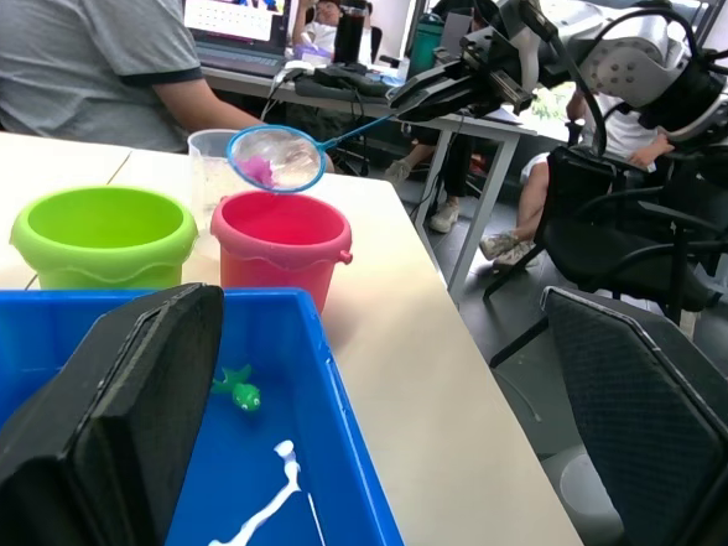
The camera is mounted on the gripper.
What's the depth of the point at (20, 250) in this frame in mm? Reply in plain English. Around 307 millimeters.
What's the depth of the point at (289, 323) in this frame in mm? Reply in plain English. Around 323 millimeters.
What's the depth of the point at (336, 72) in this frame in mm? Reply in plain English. Around 1203 millimeters.
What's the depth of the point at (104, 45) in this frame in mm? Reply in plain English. Around 837 millimeters.
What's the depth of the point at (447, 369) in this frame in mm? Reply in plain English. Around 416 millimeters.
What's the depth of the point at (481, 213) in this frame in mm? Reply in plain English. Around 1483 millimeters.
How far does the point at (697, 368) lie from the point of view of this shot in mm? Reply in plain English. Estimated at 66 millimeters.
